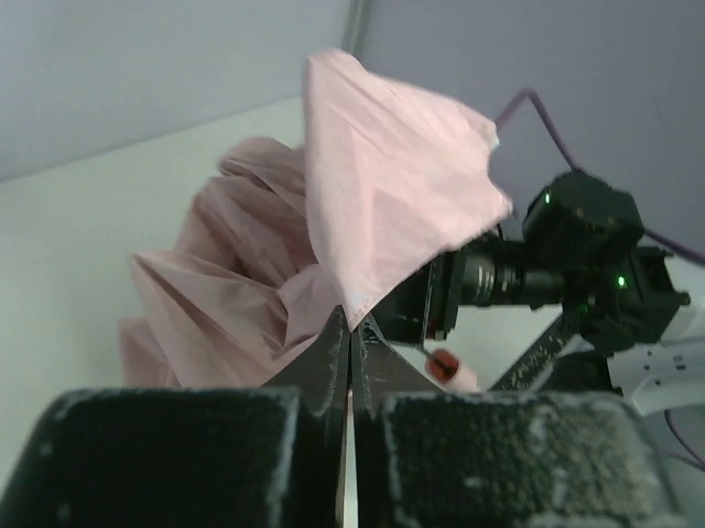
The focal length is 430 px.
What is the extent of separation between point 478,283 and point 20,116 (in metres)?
0.692

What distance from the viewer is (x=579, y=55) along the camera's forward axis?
644mm

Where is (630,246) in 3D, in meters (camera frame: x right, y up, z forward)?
(0.205, 0.012, 0.317)

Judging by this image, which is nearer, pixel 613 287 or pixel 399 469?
pixel 399 469

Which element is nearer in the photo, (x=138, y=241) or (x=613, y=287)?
(x=613, y=287)

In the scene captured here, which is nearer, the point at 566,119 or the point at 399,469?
the point at 399,469

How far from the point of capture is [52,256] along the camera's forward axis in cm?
59.4

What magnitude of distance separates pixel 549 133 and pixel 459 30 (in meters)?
0.249

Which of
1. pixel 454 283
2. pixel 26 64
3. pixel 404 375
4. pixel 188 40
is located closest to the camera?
pixel 404 375

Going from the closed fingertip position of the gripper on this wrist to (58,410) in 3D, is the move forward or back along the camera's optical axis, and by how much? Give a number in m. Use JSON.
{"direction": "back", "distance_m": 0.115}

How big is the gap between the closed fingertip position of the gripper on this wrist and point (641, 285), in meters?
0.292

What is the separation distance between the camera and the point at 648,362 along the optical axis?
1.444 feet

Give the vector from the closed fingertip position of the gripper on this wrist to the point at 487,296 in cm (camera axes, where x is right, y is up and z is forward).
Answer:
(10.6, -0.8, 19.0)

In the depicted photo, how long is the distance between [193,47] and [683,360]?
823 mm

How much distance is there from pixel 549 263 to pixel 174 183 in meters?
0.626

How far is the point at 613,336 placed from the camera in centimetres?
34.5

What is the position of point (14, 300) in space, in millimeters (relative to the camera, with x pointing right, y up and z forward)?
(-436, -48, 542)

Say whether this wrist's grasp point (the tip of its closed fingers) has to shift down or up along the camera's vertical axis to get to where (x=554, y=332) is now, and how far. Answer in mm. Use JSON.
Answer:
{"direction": "down", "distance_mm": 97}

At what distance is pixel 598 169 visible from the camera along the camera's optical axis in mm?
697

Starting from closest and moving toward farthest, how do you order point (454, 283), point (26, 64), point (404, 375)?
point (404, 375) → point (454, 283) → point (26, 64)

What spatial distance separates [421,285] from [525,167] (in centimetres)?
56.7

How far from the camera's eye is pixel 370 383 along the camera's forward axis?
0.273ft

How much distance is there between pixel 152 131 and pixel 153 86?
0.087 metres

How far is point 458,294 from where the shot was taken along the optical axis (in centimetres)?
32.2

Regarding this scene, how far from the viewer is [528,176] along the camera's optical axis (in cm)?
79.4

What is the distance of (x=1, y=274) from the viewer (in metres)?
0.562

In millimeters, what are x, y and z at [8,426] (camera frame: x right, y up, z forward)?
(-374, -176, 456)
